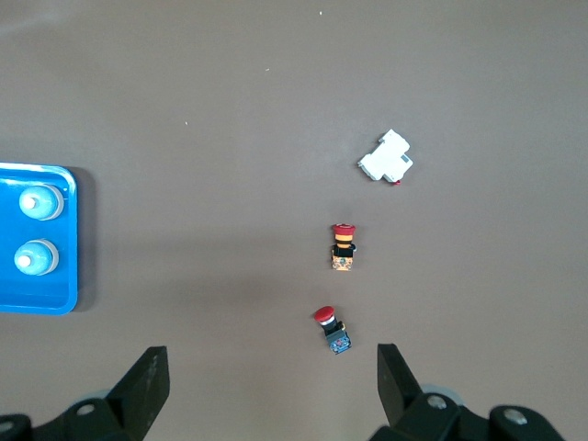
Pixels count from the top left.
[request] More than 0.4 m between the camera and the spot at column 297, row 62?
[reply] yes
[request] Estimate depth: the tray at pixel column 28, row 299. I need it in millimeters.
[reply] It's 648 mm away.
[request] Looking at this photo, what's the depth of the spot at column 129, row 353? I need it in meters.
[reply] The camera is 0.664 m from the spot at column 129, row 353.
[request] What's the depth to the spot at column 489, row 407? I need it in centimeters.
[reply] Roughly 66.0 cm.
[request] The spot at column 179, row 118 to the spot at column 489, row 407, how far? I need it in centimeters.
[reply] Approximately 77.3 cm.
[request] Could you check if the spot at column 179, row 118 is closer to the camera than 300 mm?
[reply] no
